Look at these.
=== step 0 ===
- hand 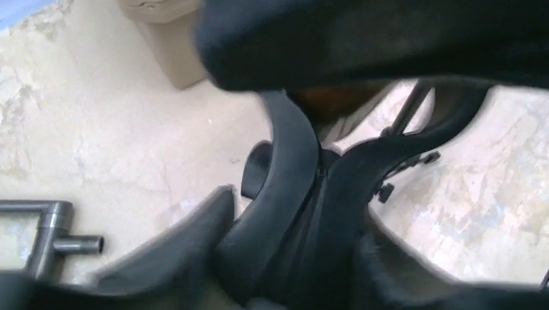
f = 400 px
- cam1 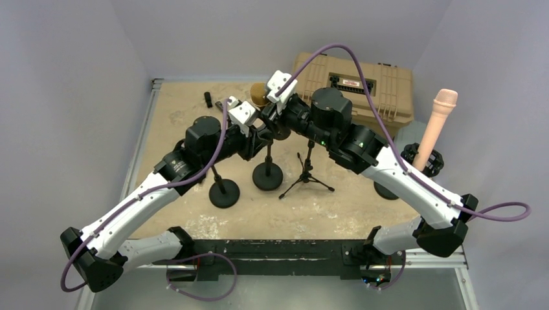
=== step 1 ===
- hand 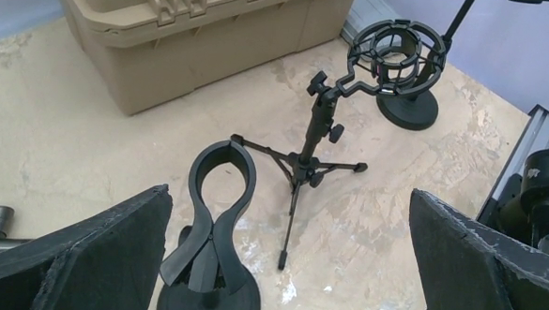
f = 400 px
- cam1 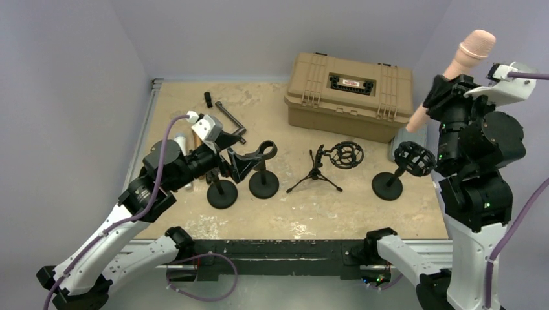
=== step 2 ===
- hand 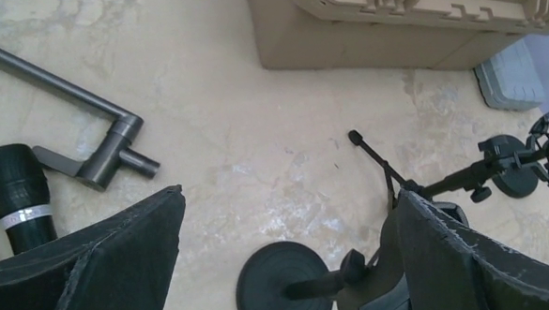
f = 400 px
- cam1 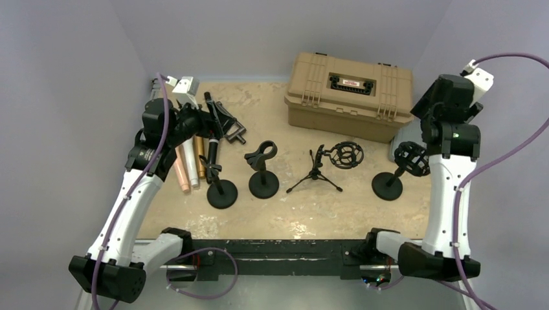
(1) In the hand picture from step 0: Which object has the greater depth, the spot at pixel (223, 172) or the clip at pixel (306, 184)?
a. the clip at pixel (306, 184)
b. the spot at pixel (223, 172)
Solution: b.
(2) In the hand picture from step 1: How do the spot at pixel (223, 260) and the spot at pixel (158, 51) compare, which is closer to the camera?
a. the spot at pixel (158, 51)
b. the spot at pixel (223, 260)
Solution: b.
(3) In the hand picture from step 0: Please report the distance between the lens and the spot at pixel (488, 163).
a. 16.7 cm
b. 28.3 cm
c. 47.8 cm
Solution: c.
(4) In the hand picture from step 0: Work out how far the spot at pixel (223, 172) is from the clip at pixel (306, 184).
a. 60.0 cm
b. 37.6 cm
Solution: b.
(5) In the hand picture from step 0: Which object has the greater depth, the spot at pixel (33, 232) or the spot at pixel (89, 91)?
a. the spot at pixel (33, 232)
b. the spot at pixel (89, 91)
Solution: b.
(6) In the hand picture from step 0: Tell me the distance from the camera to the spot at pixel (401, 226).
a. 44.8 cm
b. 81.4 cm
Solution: a.
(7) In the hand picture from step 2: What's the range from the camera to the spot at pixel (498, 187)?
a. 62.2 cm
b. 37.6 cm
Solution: a.
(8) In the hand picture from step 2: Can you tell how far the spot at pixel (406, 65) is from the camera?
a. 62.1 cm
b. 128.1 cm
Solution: a.
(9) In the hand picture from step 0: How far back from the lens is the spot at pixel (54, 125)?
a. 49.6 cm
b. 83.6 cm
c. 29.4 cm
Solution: a.
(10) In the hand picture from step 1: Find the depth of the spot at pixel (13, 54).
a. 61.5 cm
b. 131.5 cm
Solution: a.
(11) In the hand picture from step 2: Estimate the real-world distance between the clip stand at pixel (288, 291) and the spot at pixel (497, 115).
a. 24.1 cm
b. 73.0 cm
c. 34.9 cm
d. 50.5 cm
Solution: d.
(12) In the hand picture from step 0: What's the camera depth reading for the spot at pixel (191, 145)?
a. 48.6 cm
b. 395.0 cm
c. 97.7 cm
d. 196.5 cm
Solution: a.
